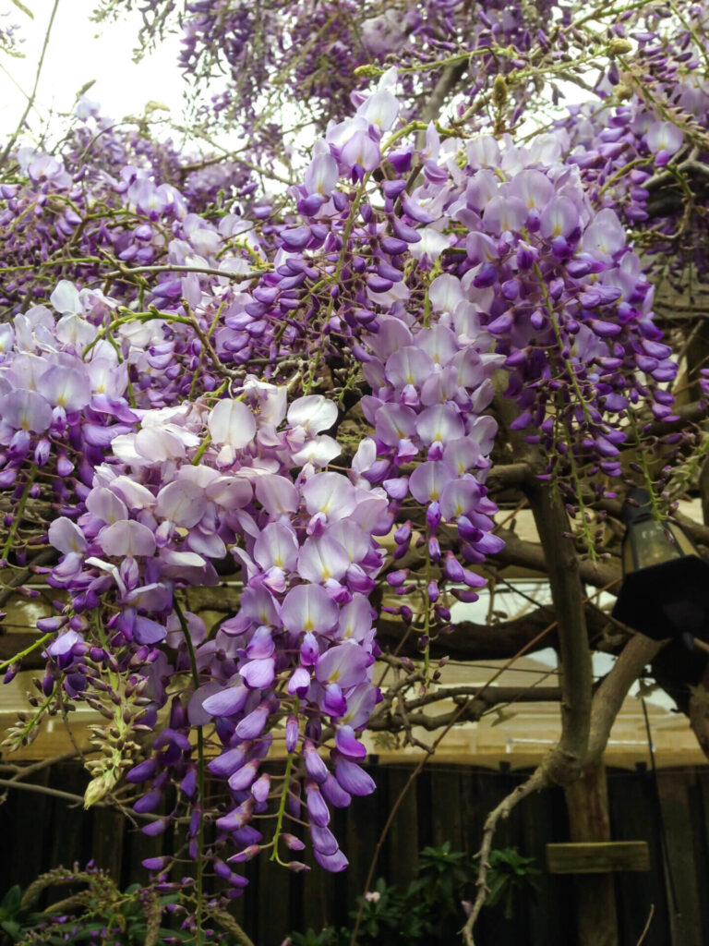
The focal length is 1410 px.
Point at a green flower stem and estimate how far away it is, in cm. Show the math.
Position in the image: (282, 810)
Endpoints: (274, 860), (290, 752)
Size in the image = sqrt((290 - 274)^2 + (860 - 752)^2) = 109 px
Physical size ≈ 5.8 cm
Depth = focal length * physical size / size in the image = 1410 * 5.8 / 109 = 75.0 cm
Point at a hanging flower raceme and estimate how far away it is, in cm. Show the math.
Position in the image: (279, 610)
Endpoints: (192, 406), (324, 864)
Size in the image = sqrt((324 - 192)^2 + (864 - 406)^2) = 477 px
Physical size ≈ 26.2 cm
Depth = focal length * physical size / size in the image = 1410 * 26.2 / 477 = 77.4 cm
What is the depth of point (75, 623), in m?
0.77
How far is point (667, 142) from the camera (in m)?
1.08
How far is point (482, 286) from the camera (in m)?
0.88
